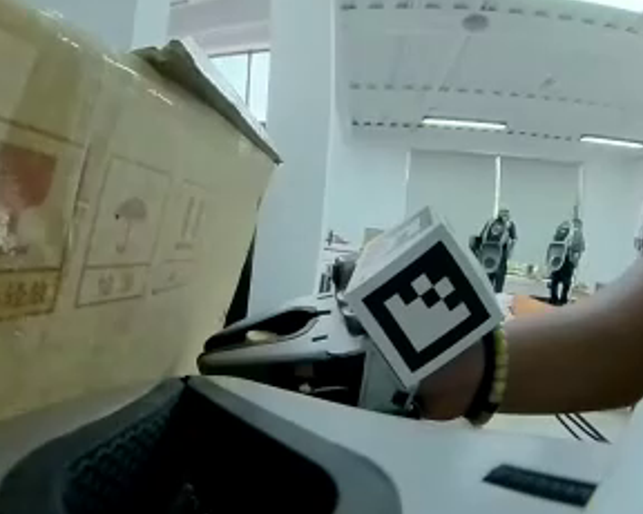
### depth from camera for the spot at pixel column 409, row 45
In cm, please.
345.4 cm

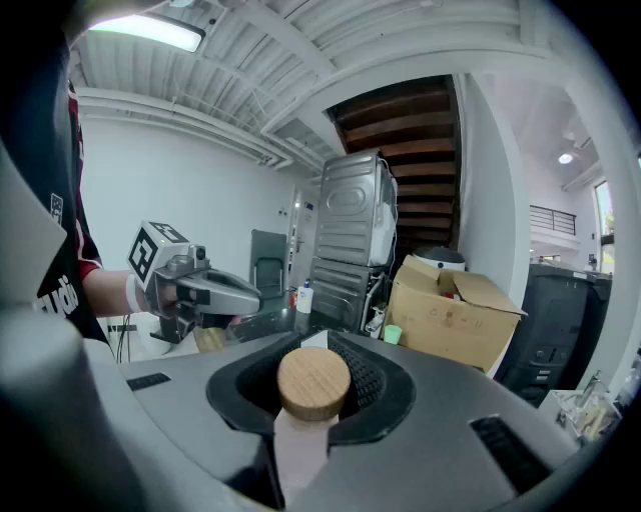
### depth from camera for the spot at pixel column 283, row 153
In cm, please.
201.4 cm

